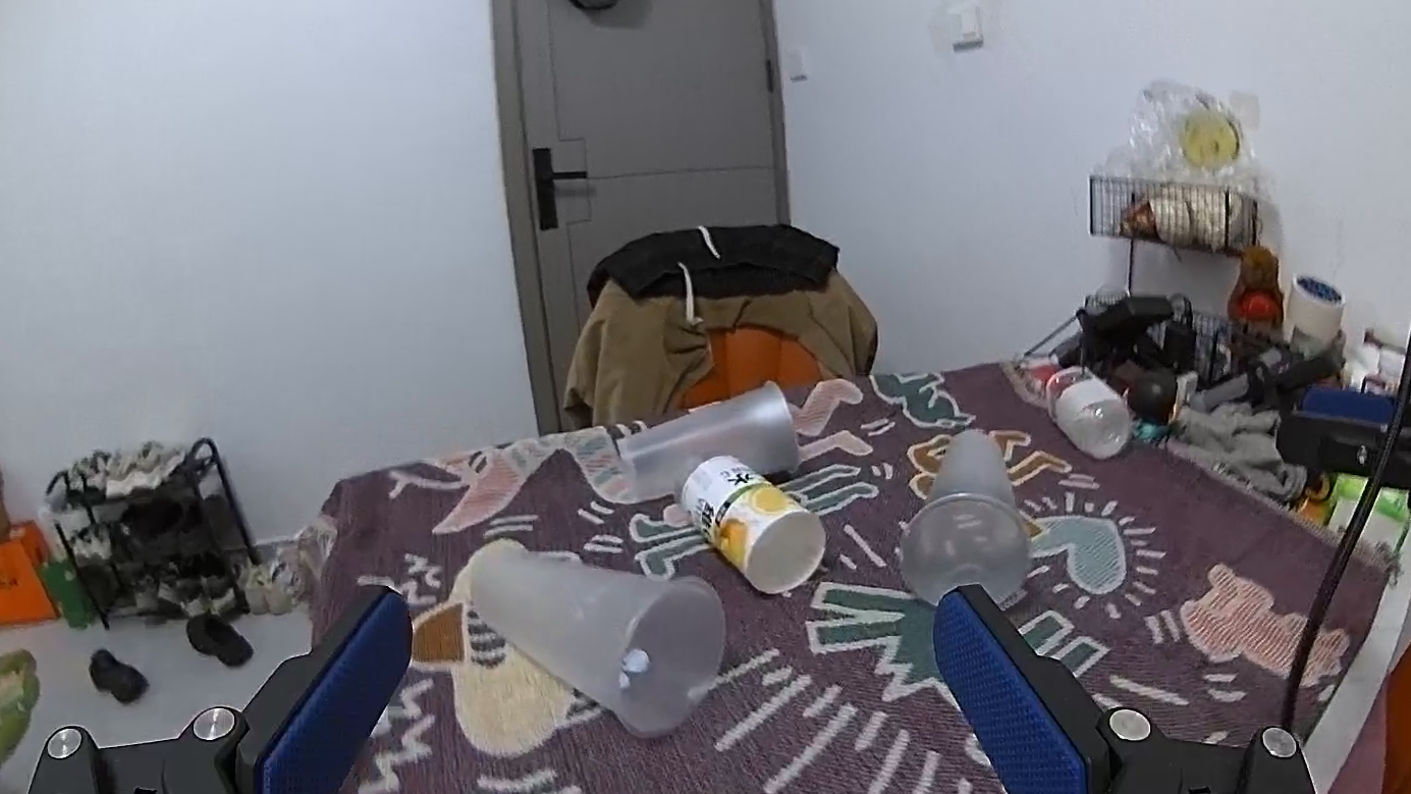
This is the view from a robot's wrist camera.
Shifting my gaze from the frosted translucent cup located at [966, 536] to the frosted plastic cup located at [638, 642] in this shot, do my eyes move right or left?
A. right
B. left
B.
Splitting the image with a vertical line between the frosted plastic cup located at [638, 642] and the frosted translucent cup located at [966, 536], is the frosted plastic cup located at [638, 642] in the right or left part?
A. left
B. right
A.
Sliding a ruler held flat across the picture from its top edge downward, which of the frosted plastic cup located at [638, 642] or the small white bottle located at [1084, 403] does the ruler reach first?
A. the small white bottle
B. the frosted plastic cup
A.
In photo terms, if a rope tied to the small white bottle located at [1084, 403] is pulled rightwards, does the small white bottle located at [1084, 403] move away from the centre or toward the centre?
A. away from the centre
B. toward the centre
A.
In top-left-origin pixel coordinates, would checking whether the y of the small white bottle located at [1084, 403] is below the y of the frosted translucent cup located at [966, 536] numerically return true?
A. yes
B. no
A.
